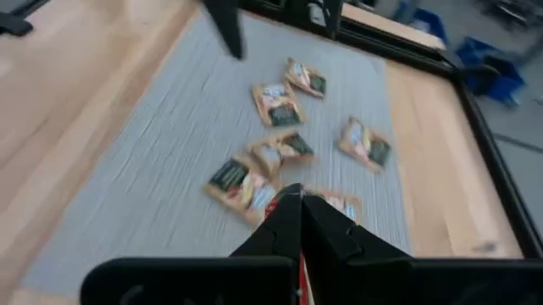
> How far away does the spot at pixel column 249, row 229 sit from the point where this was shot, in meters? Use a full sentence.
Seen from the camera, the spot at pixel column 249, row 229 lies at a depth of 0.283 m.
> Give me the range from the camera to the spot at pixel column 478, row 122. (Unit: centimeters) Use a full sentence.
The spot at pixel column 478, row 122 appears at a camera distance of 49.1 cm.
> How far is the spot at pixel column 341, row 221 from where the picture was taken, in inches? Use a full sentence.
The z-distance from the camera to the spot at pixel column 341, row 221 is 3.0 in.
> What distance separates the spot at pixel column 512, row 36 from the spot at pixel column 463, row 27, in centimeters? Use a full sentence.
A string stretched from the spot at pixel column 512, row 36 to the spot at pixel column 463, row 27 would measure 70.3 cm.
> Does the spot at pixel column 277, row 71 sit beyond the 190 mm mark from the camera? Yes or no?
Yes.
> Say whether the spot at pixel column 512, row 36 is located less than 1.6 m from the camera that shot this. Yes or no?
No.
